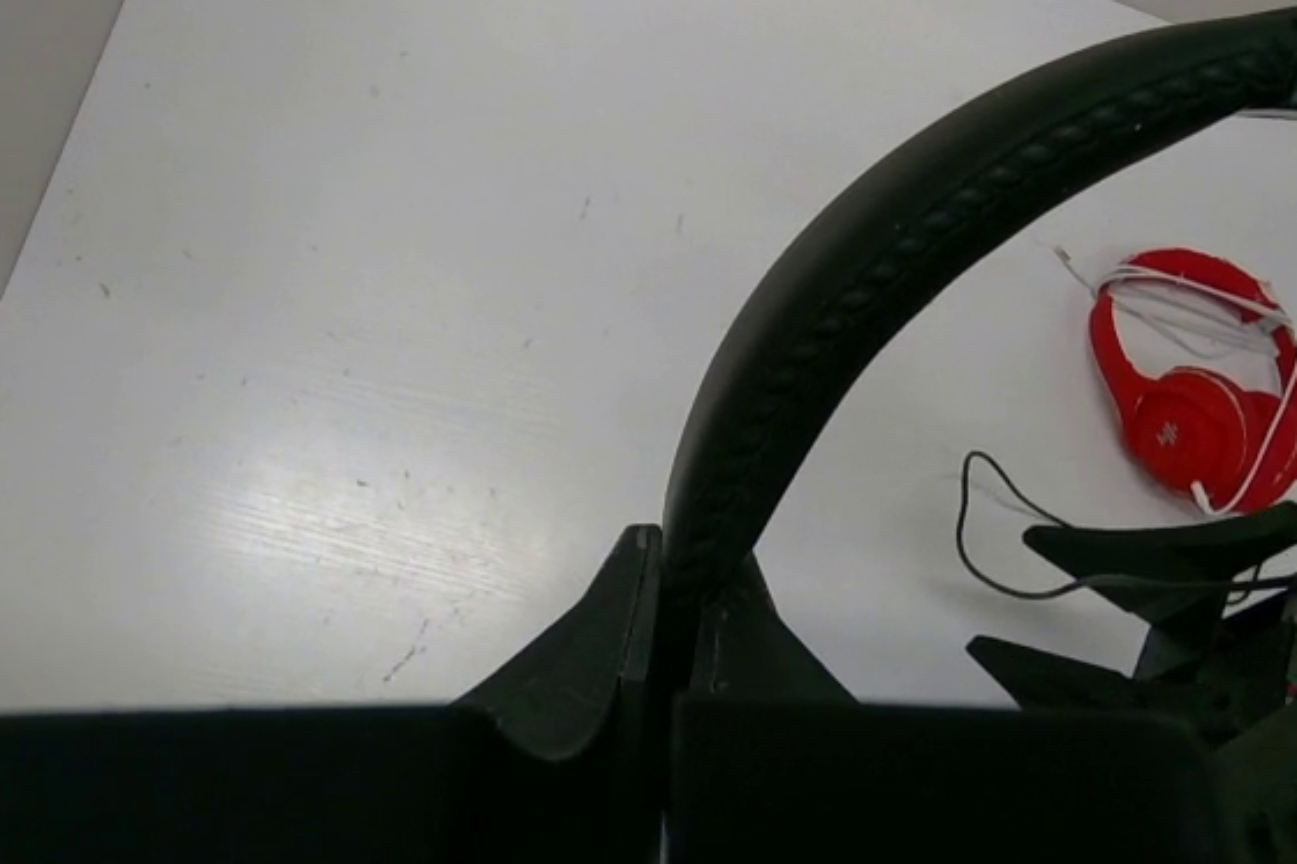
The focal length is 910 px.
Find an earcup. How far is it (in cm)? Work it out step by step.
Pixel: (1189, 418)
Edge pixels: (1165, 485), (1220, 376)
Apparent size = √((1220 − 1165)² + (485 − 376)²) = 122 px
Real size ≈ 8.4 cm
Depth = focal length × real size / apparent size = 910 × 8.4 / 122 = 62.7 cm
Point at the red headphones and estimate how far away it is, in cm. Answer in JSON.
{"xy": [1226, 443], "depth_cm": 61.1}
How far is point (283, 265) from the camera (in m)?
0.55
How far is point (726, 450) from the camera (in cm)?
10.6
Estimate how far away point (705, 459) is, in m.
0.11
